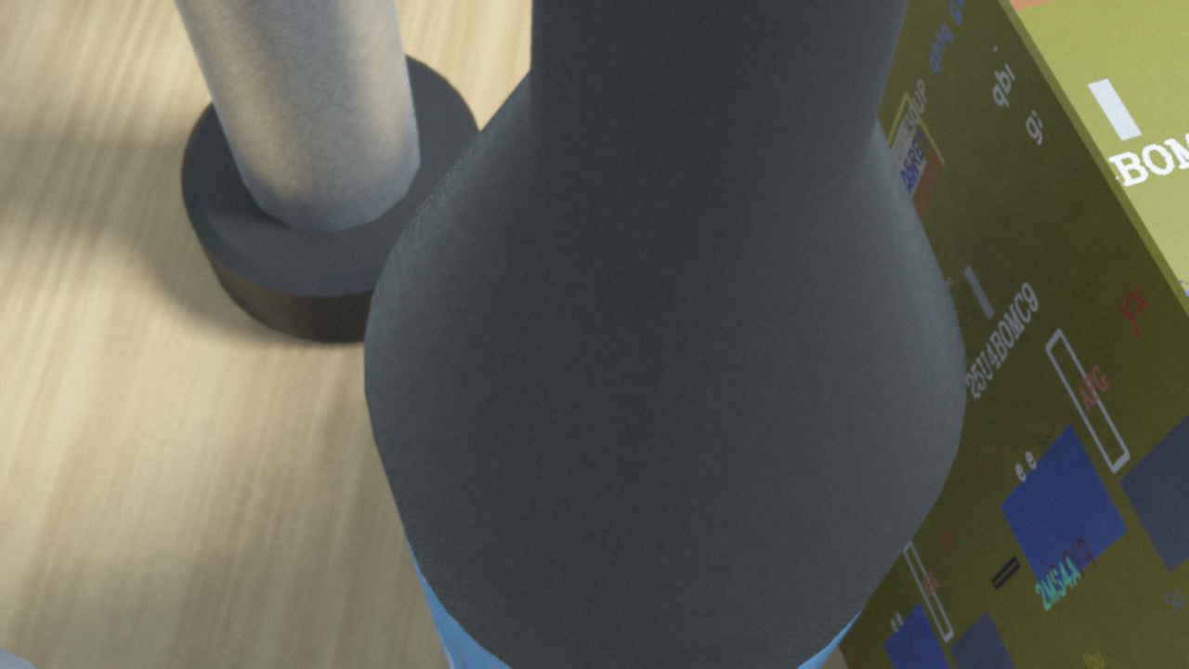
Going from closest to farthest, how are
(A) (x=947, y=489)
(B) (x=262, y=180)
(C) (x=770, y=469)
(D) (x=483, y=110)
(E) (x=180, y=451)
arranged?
(C) (x=770, y=469) → (A) (x=947, y=489) → (B) (x=262, y=180) → (E) (x=180, y=451) → (D) (x=483, y=110)

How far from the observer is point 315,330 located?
1.216ft

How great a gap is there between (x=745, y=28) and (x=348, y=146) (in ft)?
0.793

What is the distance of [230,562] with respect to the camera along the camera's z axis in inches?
13.94

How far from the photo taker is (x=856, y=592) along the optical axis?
166 millimetres

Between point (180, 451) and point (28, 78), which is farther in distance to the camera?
point (28, 78)

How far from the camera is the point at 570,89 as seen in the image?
0.112m

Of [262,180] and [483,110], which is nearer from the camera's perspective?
[262,180]

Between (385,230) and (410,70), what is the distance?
0.166 ft

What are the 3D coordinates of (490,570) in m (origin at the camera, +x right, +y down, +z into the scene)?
(-0.012, 0.027, 0.160)

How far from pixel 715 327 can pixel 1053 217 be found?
0.244 feet

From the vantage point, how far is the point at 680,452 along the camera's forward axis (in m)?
0.139

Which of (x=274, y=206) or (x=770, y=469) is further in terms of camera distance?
(x=274, y=206)

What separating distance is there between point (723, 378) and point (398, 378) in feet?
0.149

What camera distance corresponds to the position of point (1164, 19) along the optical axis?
0.178m

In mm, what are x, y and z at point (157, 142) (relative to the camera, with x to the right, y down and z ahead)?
(-128, -56, 409)

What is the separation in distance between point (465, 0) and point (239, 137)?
0.421 ft

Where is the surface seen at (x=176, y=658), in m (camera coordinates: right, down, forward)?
(-0.103, 0.080, 0.343)

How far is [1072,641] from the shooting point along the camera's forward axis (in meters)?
0.215

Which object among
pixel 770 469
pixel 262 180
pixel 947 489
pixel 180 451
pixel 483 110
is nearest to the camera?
pixel 770 469

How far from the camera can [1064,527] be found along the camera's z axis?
8.12 inches

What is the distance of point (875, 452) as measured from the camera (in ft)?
0.494

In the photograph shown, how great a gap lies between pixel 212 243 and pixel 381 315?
0.663 feet
